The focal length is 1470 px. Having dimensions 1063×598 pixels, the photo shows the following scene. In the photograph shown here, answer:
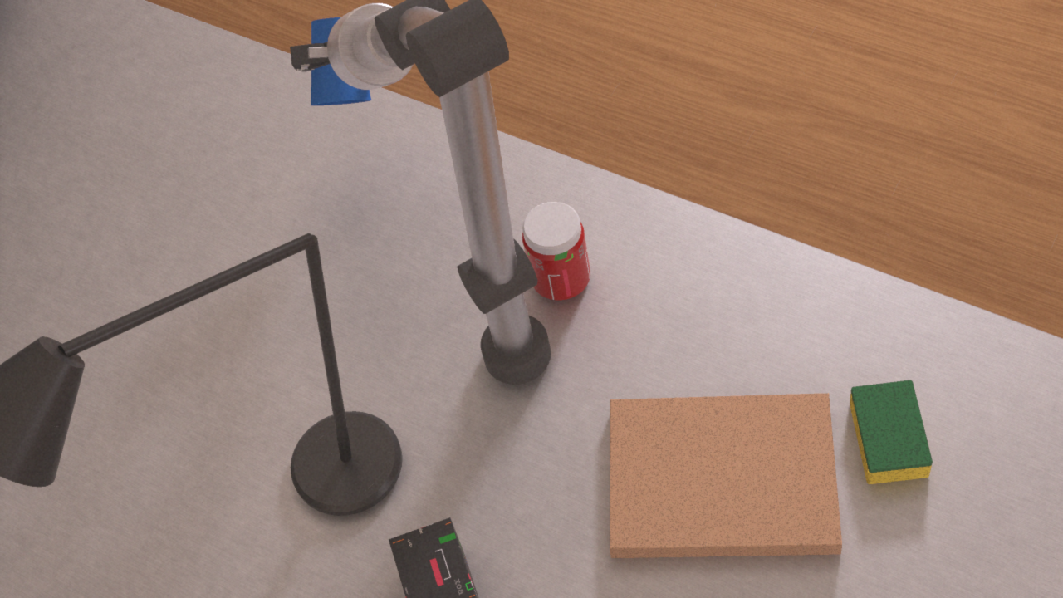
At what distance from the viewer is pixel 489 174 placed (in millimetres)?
1259

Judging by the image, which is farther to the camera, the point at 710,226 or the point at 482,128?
the point at 710,226

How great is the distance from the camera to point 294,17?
2871mm

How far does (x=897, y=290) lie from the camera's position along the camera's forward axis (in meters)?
1.577

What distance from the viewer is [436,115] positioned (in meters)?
1.789

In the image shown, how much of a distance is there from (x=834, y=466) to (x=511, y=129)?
133.4cm

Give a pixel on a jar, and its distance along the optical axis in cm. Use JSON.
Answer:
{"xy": [556, 250], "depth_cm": 154.0}

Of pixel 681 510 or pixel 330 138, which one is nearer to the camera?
pixel 681 510

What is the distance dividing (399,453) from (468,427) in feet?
0.257

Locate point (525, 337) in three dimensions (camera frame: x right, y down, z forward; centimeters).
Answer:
(-0.6, 4.0, 152.9)

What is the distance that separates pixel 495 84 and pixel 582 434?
130.7cm

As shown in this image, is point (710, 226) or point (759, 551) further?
point (710, 226)

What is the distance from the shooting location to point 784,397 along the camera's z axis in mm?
1496

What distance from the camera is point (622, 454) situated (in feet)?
4.864

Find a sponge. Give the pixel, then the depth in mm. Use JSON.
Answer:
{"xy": [890, 432], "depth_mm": 1451}

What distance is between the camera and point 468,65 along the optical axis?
111.3cm

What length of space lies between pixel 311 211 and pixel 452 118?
581mm

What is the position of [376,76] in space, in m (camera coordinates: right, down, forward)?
(-0.157, -0.225, 1.492)

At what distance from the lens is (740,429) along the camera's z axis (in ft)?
4.862
